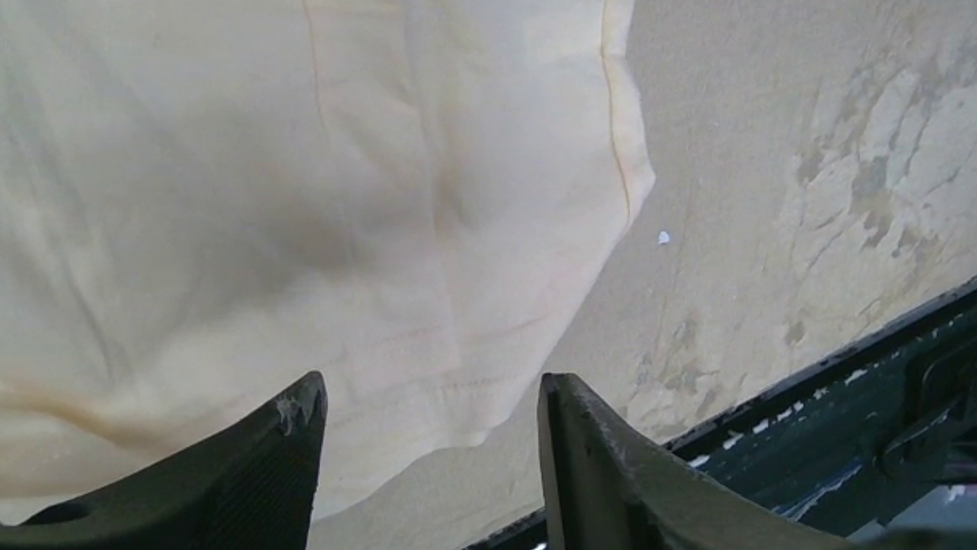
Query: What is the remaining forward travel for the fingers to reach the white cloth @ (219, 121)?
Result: 0.060 meters.
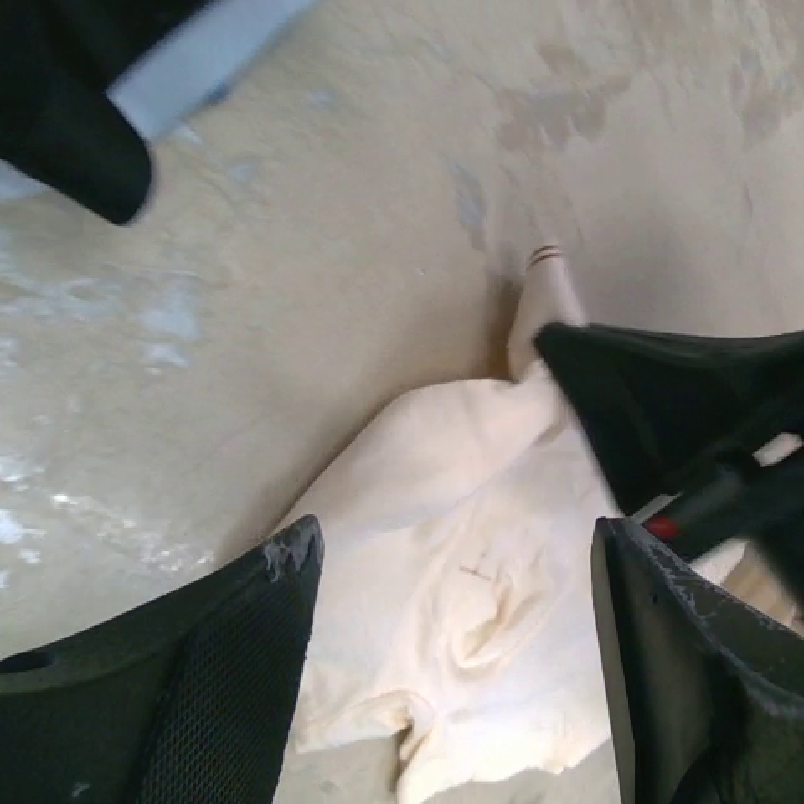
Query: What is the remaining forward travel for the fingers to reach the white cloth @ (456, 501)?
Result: 0.106 meters.
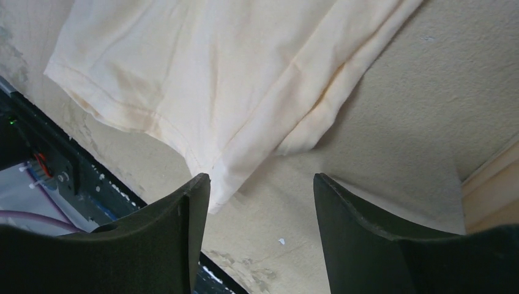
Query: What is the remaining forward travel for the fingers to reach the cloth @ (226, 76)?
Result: 0.052 meters.
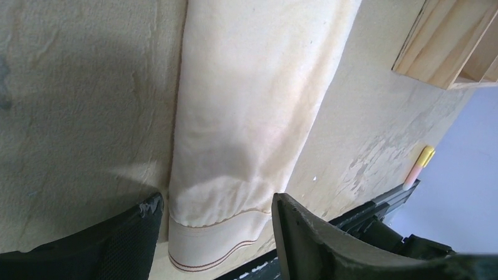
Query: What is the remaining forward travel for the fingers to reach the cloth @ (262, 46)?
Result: 0.037 meters.
